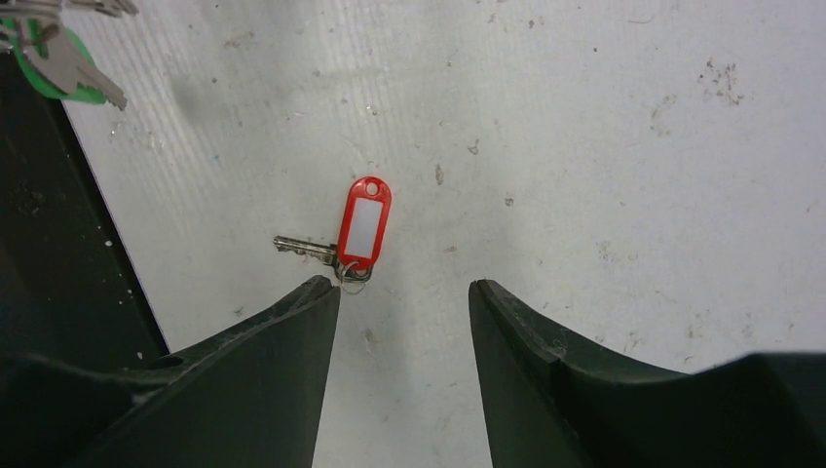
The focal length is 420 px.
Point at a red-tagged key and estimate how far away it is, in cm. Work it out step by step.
Location: (368, 199)
Edge pixels: (353, 270), (374, 177)
Apparent size = √((374 − 353)² + (270 − 177)²) = 95 px
Actual size ≈ 4.9 cm
Depth = focal length × actual size ÷ apparent size = 420 × 4.9 ÷ 95 = 21.7 cm
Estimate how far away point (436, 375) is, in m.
0.25
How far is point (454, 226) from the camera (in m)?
0.23
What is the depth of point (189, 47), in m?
0.18
